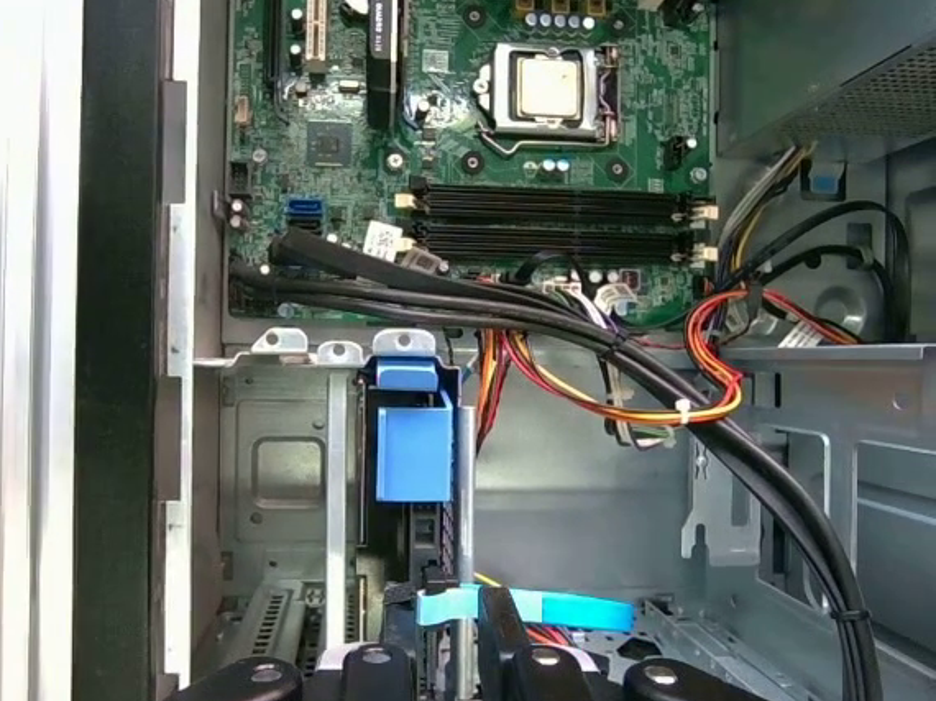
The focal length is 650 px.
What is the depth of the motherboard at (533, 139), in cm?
33.0
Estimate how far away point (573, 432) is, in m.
0.345
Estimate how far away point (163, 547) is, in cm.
16.4
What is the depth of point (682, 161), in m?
0.328
